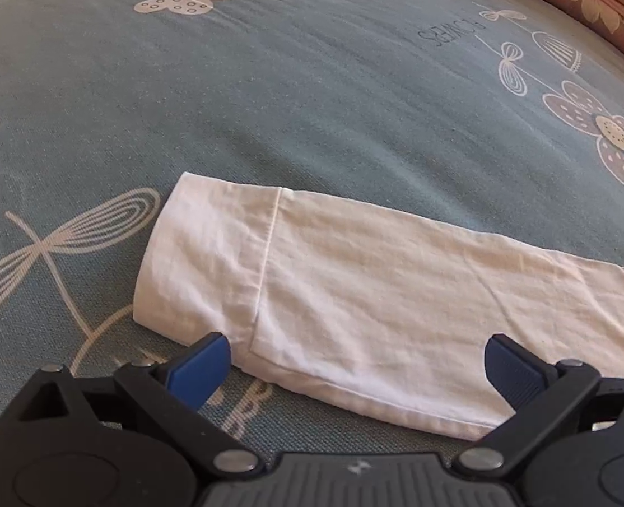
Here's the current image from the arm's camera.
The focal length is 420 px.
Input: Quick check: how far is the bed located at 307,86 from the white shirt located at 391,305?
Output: 174mm.
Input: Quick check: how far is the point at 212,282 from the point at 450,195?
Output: 152mm.
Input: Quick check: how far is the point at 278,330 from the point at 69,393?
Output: 99mm.
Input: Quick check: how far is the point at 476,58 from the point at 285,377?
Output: 364mm.
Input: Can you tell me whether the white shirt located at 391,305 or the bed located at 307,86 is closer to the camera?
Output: The white shirt.
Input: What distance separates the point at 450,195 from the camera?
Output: 243mm.
